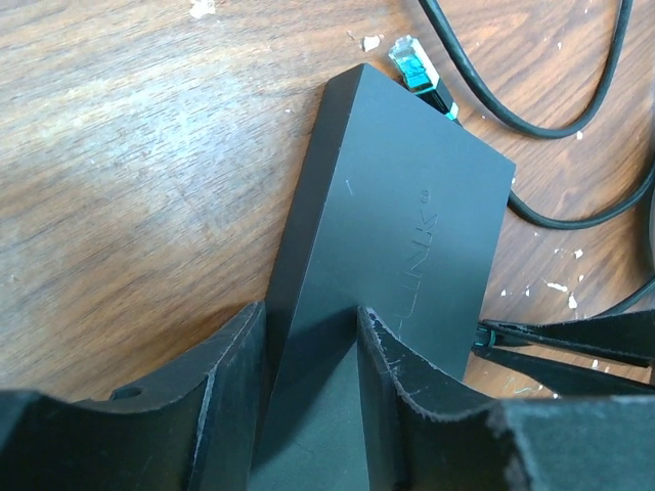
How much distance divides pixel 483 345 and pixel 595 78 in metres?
0.211

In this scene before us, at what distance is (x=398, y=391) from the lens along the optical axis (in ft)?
0.242

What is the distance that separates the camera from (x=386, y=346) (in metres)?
0.103

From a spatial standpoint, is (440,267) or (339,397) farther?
(440,267)

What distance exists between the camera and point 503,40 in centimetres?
22.0

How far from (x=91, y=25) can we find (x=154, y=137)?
36mm

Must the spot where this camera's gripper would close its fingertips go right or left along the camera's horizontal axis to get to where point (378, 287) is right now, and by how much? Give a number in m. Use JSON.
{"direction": "right", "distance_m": 0.025}

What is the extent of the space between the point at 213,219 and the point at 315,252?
0.128 feet

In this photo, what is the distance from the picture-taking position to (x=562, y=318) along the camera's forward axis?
0.282m

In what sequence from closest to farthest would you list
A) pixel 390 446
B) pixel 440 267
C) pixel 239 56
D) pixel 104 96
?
pixel 390 446
pixel 104 96
pixel 239 56
pixel 440 267

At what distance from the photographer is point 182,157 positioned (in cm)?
13.5

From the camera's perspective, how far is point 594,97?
276 mm

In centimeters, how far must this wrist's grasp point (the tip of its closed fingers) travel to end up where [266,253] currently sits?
3.0

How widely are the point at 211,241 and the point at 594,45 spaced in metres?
0.294

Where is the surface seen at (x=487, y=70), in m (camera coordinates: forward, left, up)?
(0.216, -0.084, 0.097)

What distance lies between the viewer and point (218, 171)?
5.62 inches

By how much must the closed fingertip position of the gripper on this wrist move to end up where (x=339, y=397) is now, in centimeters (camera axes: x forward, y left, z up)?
(0.0, -1.0, -3.1)

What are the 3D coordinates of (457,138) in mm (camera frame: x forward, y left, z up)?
(168, -52, 47)

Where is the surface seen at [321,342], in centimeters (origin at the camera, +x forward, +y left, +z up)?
(14.3, 0.4, -3.3)

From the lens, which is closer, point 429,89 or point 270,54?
point 270,54

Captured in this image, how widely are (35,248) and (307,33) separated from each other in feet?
0.399

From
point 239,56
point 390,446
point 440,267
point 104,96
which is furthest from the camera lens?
point 440,267

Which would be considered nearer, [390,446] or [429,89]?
[390,446]

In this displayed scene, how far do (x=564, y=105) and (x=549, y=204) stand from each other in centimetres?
6.6

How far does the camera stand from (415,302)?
164 millimetres

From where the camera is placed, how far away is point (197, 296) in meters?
0.143

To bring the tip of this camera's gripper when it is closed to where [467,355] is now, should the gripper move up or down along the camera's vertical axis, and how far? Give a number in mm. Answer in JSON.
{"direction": "down", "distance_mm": 25}
